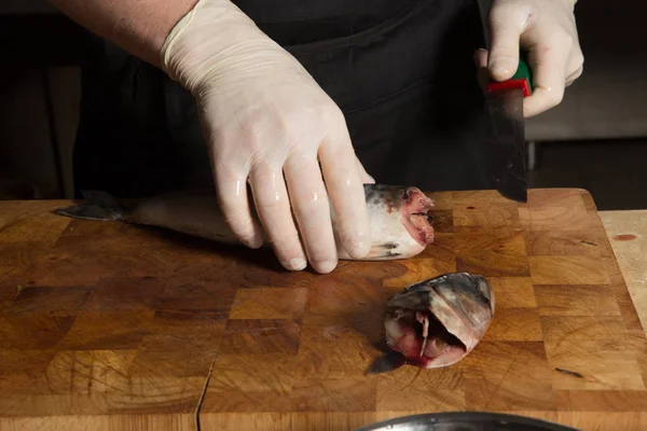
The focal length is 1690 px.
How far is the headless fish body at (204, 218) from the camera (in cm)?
111.5
